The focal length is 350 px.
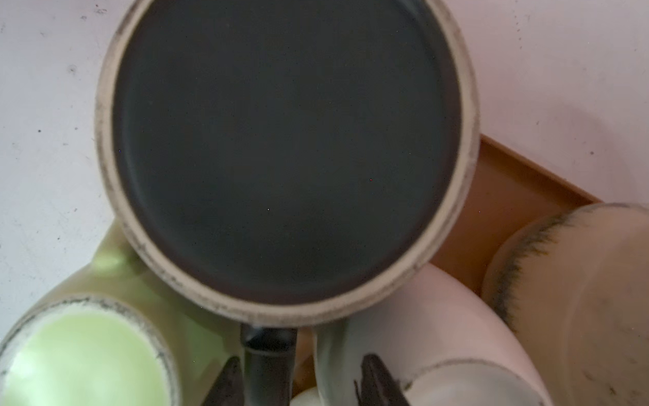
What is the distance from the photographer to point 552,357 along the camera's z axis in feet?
0.463

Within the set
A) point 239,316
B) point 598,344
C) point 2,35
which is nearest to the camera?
point 239,316

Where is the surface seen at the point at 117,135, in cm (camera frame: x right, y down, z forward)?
(-5.9, -1.8, 9.3)

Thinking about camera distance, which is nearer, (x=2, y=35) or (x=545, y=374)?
(x=545, y=374)

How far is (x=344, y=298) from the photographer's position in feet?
0.307

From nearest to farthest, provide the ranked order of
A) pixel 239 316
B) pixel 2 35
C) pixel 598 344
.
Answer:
pixel 239 316, pixel 598 344, pixel 2 35

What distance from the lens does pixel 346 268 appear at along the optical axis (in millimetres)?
94

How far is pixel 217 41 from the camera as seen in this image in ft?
0.310

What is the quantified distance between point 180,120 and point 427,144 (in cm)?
6.9

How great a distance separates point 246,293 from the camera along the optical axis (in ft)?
0.300

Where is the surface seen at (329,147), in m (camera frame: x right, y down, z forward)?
(0.001, -0.015, 0.096)

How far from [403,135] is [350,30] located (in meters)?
0.031

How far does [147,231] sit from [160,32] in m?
0.053

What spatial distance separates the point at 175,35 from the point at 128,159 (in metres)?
0.036

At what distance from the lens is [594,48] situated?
212mm

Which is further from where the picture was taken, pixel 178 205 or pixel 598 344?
pixel 598 344

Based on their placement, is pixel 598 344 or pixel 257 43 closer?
pixel 257 43

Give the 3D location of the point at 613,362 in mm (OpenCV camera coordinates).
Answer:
(96, 49, 128)

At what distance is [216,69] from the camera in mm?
95

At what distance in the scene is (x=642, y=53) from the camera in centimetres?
21.2

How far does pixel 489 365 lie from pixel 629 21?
0.741ft

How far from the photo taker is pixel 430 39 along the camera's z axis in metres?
0.095

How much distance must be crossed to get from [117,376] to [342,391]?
0.216 feet
